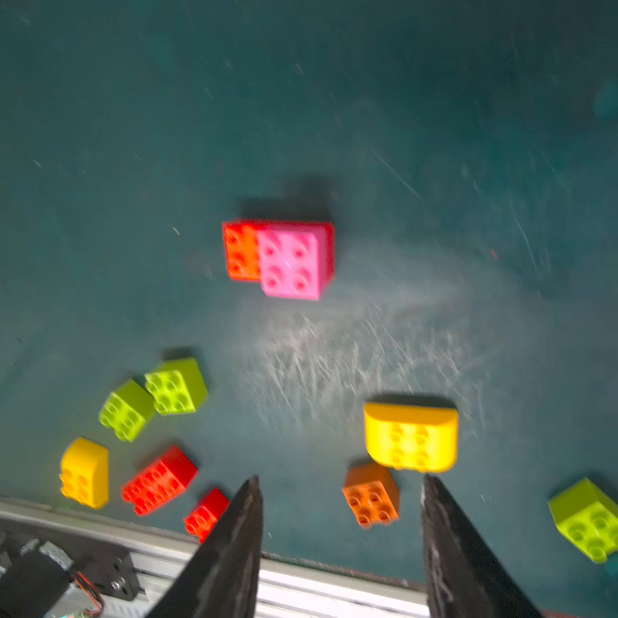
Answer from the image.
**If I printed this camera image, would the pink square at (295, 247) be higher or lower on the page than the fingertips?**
higher

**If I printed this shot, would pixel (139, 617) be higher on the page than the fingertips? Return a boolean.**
false

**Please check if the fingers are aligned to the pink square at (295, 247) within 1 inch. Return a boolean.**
false

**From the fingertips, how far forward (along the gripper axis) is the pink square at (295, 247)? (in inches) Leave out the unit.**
4.4

